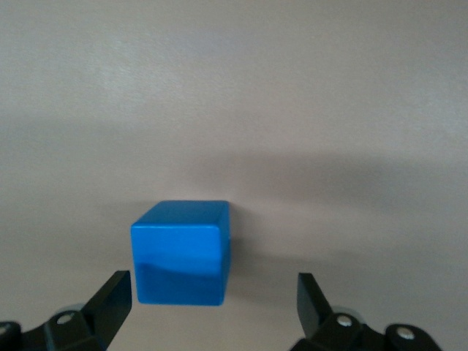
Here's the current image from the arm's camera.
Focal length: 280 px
Before approaching the blue block at [180, 241], the arm must first move 18 millimeters to the left and 27 millimeters up.
